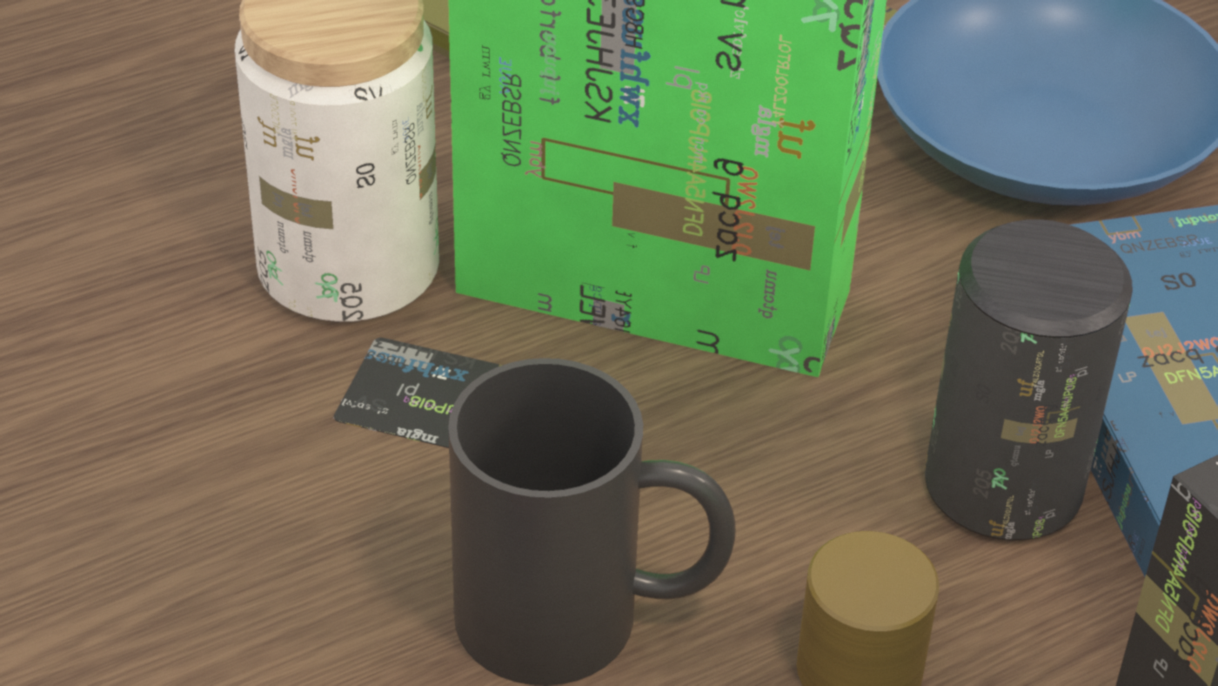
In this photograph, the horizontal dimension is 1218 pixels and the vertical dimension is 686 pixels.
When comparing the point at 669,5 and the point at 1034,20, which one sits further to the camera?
the point at 1034,20

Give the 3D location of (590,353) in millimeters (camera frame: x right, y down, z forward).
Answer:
(-8, 5, 1047)

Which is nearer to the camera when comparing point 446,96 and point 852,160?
point 852,160

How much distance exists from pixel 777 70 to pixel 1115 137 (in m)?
0.288

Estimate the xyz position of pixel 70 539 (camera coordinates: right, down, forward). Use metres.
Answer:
(-0.217, 0.079, 0.961)

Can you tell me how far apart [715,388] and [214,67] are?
0.328 metres

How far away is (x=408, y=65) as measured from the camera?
3.220 feet

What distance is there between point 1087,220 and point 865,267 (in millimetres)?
113

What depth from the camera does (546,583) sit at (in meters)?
0.873

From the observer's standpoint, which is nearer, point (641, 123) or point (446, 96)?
point (641, 123)

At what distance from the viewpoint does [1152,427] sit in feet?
3.208

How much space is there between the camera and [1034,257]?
3.005ft

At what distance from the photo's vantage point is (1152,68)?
1181mm

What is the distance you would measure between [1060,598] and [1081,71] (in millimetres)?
343

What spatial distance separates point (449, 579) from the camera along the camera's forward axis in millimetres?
951

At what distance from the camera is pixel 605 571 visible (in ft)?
2.889

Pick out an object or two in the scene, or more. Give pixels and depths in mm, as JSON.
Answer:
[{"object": "cylinder", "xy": [866, 613], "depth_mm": 874}, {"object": "mug", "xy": [558, 547], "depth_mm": 860}]

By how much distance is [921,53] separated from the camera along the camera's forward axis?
1.179 m
